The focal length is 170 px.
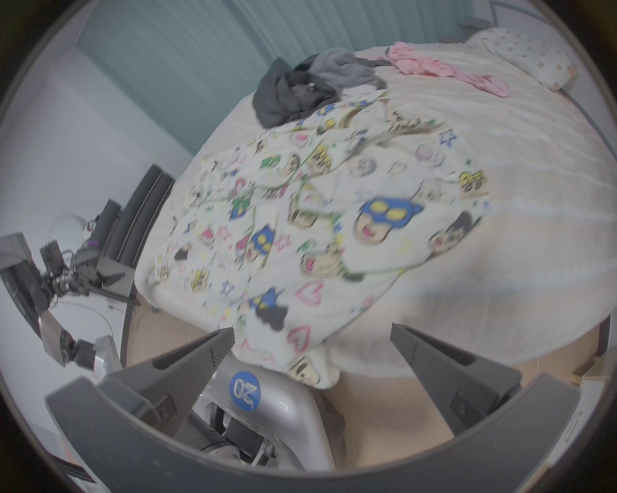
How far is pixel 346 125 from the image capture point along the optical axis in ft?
0.778

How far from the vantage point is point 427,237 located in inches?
5.16

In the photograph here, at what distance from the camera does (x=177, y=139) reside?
5.238 ft

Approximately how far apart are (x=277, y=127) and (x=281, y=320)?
1.357 ft

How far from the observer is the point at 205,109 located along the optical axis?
130.7cm

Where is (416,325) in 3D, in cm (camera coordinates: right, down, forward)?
(8.6, 6.2, 11.0)

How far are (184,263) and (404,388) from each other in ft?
1.261

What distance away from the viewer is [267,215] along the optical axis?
0.215 m

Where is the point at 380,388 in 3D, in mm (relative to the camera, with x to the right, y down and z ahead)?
(69, 133, 119)

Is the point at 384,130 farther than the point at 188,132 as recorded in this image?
No

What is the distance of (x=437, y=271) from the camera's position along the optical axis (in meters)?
0.117

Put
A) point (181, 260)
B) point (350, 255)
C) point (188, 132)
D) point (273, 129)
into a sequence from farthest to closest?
point (188, 132) > point (273, 129) > point (181, 260) > point (350, 255)

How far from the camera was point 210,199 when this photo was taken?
0.324 metres

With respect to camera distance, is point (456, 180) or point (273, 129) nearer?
point (456, 180)

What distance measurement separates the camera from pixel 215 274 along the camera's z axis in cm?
22.4

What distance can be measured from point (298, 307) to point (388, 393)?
4.82 inches

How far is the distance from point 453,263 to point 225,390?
52.6 cm

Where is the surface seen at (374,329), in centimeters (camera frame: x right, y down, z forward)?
(5.4, 6.7, 12.2)

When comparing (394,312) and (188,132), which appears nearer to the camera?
(394,312)

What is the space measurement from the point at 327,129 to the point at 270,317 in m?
0.306

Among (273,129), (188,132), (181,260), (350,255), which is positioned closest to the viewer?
(350,255)

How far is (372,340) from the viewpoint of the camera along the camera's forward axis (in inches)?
4.71

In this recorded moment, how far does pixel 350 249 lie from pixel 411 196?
0.087 m
